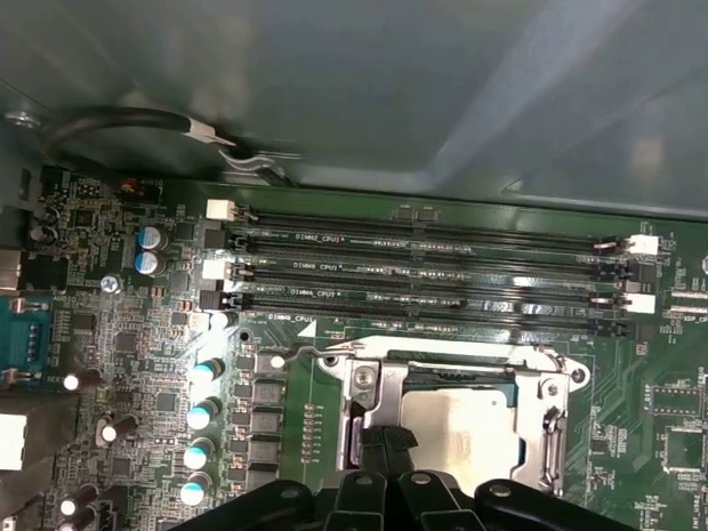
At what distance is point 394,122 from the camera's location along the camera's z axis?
0.378 ft

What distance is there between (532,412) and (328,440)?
0.246 feet

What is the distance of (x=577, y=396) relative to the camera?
6.72 inches

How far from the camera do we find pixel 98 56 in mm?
90

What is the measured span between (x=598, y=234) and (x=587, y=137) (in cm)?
7.9

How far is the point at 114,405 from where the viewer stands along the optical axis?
0.162 meters

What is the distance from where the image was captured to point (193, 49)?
0.287ft

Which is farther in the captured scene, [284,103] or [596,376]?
[596,376]

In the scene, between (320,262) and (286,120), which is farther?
(320,262)

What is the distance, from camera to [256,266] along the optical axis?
164 millimetres

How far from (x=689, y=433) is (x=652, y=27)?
170 millimetres

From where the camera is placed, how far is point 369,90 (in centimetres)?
9.9

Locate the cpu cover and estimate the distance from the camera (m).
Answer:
[363,388], 0.162 m

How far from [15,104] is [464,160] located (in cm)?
11.6

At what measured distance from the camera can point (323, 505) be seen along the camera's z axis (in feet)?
0.344

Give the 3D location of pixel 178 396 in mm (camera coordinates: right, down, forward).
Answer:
(-64, 48, 164)

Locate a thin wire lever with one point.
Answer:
(279, 361)

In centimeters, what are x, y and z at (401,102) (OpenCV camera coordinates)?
(1.1, -3.7, 10.3)

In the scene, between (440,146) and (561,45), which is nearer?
(561,45)
